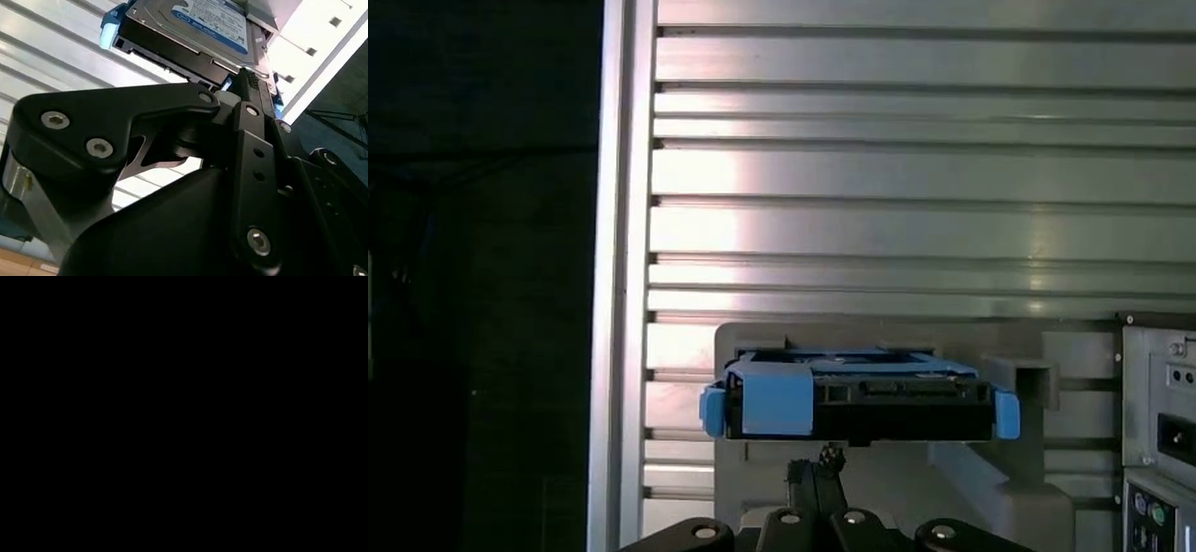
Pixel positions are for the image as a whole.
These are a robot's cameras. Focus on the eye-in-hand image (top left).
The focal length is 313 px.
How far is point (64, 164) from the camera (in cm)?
7.0
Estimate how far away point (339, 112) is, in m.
1.340
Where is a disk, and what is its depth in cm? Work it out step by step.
Position in the image: (204, 23)
Opposite edges: (132, 4), (268, 62)
Size in the image = √((268 − 132)² + (62 − 4)²) = 148 px
Actual size ≈ 9.8 cm
Depth = focal length × actual size / size in the image = 313 × 9.8 / 148 = 20.7 cm
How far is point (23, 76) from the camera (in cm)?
36.1
